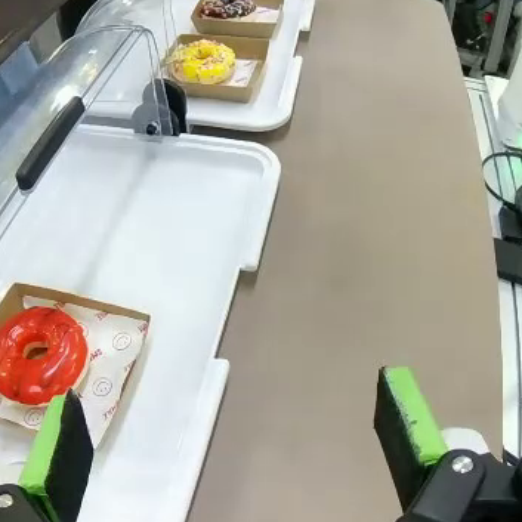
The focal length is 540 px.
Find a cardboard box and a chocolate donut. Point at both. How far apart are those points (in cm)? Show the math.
Cardboard box: at (258, 25), depth ≈ 79.5 cm
Chocolate donut: at (228, 6), depth ≈ 82.5 cm
Difference in the image plane ≈ 6.4 cm
Depth difference = 82.5 - 79.5 = 3.0 cm
Distance = sqrt(difference in the image plane^2 + depth difference^2) = sqrt(6.4^2 + 3.0^2) = 7.1 cm
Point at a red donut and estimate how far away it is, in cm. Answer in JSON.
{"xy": [27, 373], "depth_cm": 42.4}
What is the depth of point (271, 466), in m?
0.396
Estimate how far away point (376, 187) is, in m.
0.589
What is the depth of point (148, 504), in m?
0.377
